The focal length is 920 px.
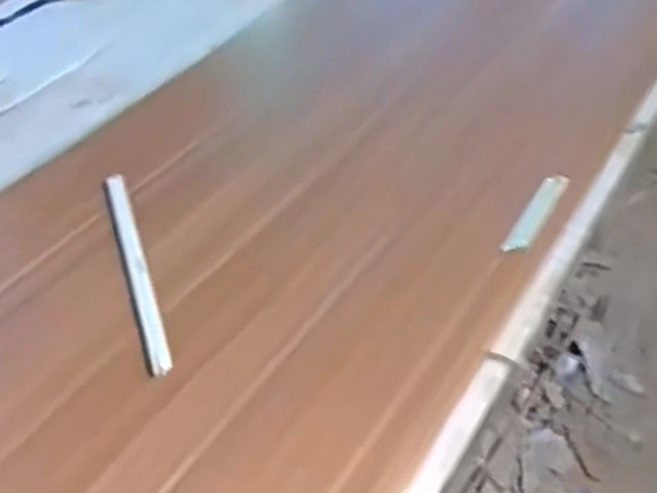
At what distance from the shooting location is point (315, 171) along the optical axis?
1.25m

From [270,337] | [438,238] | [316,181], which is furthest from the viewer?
[316,181]

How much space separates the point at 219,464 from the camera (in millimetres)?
814

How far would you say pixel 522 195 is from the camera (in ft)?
3.80

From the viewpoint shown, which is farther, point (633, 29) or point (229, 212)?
point (633, 29)

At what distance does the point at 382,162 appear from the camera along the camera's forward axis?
4.142 feet

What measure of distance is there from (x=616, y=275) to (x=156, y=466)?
2.25 meters

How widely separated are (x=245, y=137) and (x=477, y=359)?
509 mm

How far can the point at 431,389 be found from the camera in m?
0.90

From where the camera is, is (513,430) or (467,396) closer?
(467,396)

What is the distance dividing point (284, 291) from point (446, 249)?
0.20 m

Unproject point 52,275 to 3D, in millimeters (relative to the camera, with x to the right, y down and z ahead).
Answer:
(-316, 34, 1051)

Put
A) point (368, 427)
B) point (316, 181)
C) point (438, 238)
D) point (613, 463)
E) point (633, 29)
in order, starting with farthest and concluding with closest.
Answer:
point (613, 463)
point (633, 29)
point (316, 181)
point (438, 238)
point (368, 427)

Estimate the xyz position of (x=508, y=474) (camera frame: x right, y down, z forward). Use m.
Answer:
(0.395, 0.500, 2.042)

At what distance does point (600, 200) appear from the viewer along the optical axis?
1370 mm

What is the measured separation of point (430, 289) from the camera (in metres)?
1.01

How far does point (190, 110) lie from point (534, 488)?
48.98 inches

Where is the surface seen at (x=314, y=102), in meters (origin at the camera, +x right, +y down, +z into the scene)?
(-0.023, -0.227, 1.454)

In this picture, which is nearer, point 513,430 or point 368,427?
point 368,427

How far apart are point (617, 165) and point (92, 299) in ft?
2.77

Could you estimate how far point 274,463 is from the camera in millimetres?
810

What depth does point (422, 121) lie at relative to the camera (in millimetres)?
1346

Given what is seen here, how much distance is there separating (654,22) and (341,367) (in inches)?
54.47
